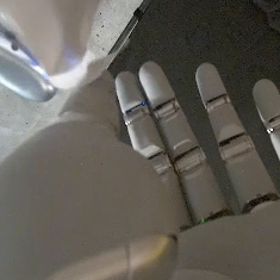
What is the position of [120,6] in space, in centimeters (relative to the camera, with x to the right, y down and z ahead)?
(-5.3, -39.3, 89.2)

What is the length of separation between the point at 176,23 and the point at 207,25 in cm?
10.7

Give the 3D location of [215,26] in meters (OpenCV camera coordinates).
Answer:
(0.182, -0.247, 0.622)

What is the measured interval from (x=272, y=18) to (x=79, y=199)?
0.60 meters

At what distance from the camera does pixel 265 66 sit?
509 millimetres

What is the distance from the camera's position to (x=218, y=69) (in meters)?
0.59

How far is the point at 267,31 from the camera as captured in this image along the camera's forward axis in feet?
1.71

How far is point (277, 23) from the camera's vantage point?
51.1cm

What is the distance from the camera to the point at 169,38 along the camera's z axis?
0.73 m

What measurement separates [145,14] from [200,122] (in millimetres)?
405

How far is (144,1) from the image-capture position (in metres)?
0.84

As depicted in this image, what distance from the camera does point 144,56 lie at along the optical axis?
78.7cm

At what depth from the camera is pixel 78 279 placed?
4.3cm

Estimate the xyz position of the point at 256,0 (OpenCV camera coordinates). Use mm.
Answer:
(256, -278, 555)

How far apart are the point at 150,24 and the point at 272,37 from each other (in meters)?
0.39

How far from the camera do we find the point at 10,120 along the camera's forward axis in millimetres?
1056
